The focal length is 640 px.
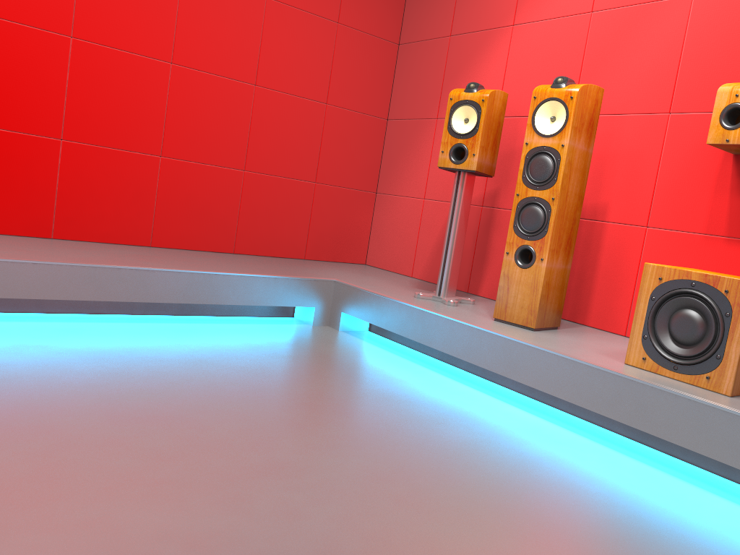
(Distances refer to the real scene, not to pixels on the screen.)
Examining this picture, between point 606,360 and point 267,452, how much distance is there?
4.16 ft

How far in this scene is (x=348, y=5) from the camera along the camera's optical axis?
4.02m

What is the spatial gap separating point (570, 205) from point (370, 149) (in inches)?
75.8

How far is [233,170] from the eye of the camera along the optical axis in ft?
12.4

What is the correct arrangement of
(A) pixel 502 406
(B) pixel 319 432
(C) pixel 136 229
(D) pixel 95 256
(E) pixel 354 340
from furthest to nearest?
(C) pixel 136 229 > (E) pixel 354 340 > (D) pixel 95 256 > (A) pixel 502 406 > (B) pixel 319 432

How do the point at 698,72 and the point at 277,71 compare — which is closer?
the point at 698,72

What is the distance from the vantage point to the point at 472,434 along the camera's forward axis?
79.4 inches

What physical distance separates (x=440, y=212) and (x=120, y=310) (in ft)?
6.32

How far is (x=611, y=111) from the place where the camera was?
301 centimetres

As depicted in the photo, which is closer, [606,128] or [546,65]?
[606,128]

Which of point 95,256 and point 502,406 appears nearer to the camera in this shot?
point 502,406

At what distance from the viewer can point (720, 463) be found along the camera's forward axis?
199cm

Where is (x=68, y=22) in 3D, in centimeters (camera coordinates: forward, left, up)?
(312, 147, 124)

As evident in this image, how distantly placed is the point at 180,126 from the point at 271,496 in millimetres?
2634

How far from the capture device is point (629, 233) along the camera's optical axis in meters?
2.91

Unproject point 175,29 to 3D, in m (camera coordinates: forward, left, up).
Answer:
(3.43, 1.04, 1.32)

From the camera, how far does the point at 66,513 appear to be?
121 centimetres

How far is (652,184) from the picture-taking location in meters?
2.84

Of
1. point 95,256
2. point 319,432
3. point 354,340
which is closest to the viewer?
point 319,432

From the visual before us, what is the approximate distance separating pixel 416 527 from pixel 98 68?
2861 mm

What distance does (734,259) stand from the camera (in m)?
2.55

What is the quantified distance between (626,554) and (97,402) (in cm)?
141

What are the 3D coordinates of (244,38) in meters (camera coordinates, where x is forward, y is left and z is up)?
(3.66, 0.72, 1.36)
